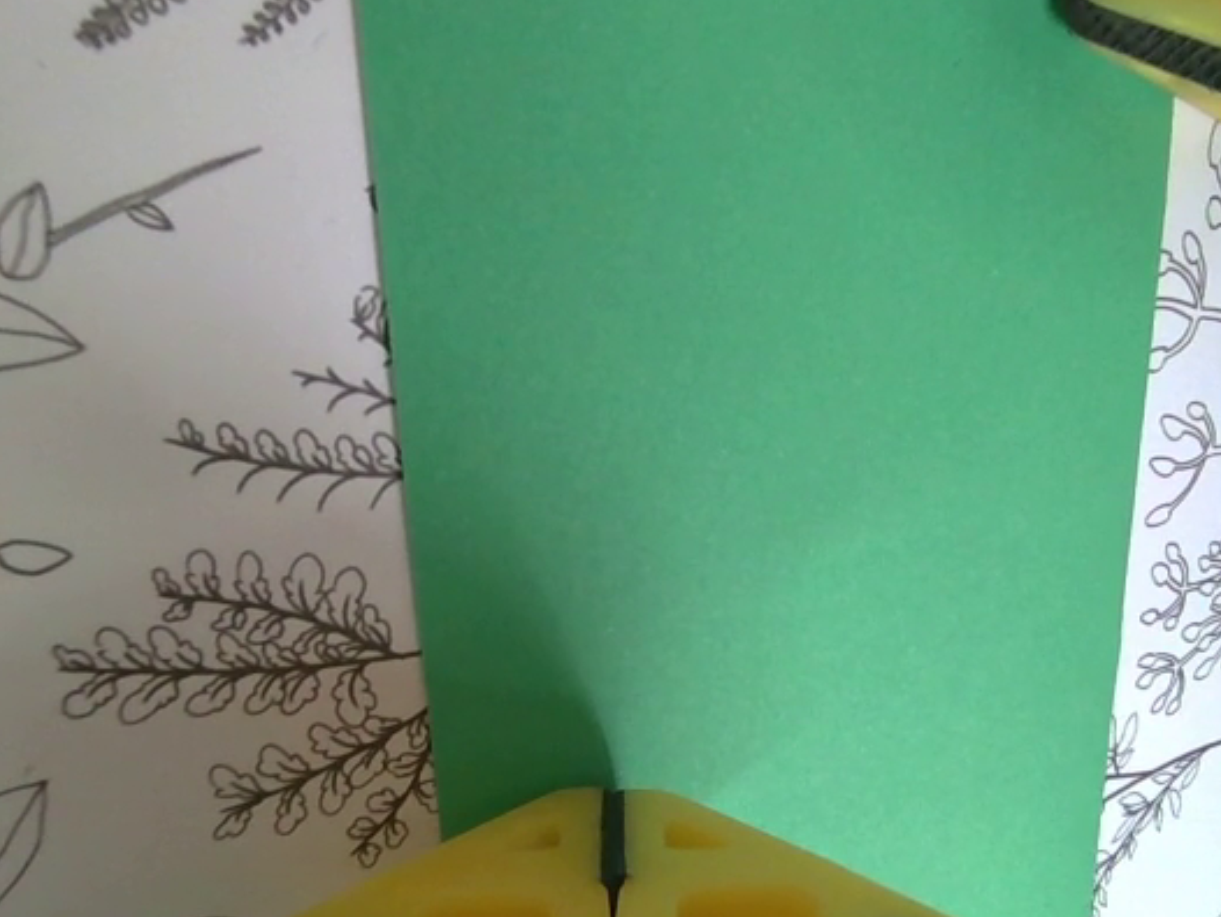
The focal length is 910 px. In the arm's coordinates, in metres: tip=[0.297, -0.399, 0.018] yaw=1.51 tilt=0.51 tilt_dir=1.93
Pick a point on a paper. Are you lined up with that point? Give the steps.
Paper: at (135, 720)
Spot straight below the gripper: (603, 823)
Gap right in the picture: about -0.041 m
Gap up in the picture: about 0.023 m
Picture right, in the arm's axes = (cos(yaw), sin(yaw)) = (cos(1.51), sin(1.51)) = (0.061, 0.998)
Picture up, in the arm's axes = (-sin(yaw), cos(yaw)) = (-0.998, 0.061)
Move = gap right * picture right + gap up * picture up = -0.041 * (0.061, 0.998) + 0.023 * (-0.998, 0.061) = (-0.025, -0.040) m
New position = tip + move = (0.297, -0.399) + (-0.025, -0.040) = (0.272, -0.439) m
Distance to move = sqrt((-0.025)^2 + (-0.040)^2) = 0.047 m
Lined up (within 0.02 m)? 0.047 >= 0.02, so no
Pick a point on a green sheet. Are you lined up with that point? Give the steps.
Green sheet: at (769, 240)
Spot straight below the gripper: (603, 823)
Gap right in the picture: about 0.017 m
Gap up in the picture: about 0.059 m
Picture right, in the arm's axes = (cos(yaw), sin(yaw)) = (cos(1.51), sin(1.51)) = (0.061, 0.998)
Picture up, in the arm's axes = (-sin(yaw), cos(yaw)) = (-0.998, 0.061)
Move = gap right * picture right + gap up * picture up = 0.017 * (0.061, 0.998) + 0.059 * (-0.998, 0.061) = (-0.058, 0.021) m
New position = tip + move = (0.297, -0.399) + (-0.058, 0.021) = (0.239, -0.378) m
Distance to move = sqrt((-0.058)^2 + 0.021^2) = 0.062 m
Lined up (within 0.02 m)? 0.062 >= 0.02, so no
